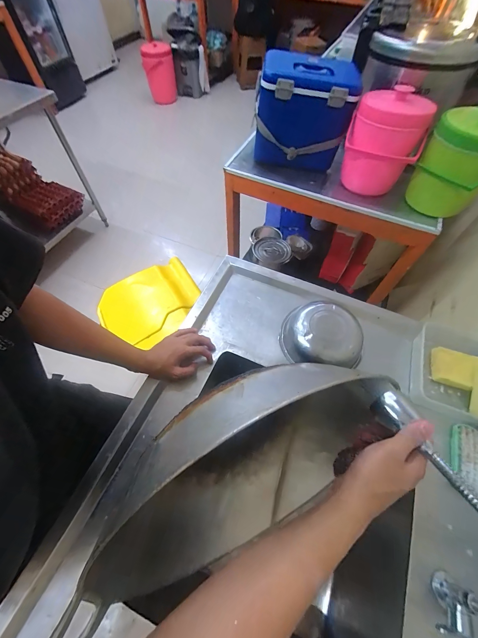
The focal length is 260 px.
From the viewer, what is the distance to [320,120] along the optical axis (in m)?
0.859

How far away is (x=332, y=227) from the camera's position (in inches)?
67.13

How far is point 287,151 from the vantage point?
960 millimetres

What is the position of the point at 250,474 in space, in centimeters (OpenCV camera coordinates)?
(2.9, 38.3, 63.8)

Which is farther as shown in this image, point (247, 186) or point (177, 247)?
point (177, 247)

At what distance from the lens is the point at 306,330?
586 millimetres

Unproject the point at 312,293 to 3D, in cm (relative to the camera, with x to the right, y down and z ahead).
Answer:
(19.7, -6.9, 69.6)

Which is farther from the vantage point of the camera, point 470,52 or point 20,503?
point 470,52

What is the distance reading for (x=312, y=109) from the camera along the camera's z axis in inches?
33.03

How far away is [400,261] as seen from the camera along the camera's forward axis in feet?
3.493

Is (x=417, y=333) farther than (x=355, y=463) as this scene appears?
Yes

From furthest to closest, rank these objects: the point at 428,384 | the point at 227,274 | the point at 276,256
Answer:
the point at 276,256
the point at 227,274
the point at 428,384

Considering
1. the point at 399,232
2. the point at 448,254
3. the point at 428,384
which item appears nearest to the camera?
the point at 428,384

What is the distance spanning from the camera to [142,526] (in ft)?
1.821

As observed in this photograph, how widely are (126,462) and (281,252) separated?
1245 mm

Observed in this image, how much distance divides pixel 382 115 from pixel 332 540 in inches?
39.29

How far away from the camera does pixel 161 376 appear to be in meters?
0.559

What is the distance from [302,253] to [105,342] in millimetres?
1357

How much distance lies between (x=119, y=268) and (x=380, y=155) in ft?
6.272

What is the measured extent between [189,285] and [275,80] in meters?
0.724

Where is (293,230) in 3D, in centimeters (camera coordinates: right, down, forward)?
(38.5, -62.7, 182.8)

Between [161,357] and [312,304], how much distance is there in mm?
380

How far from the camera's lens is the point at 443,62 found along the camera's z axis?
769mm
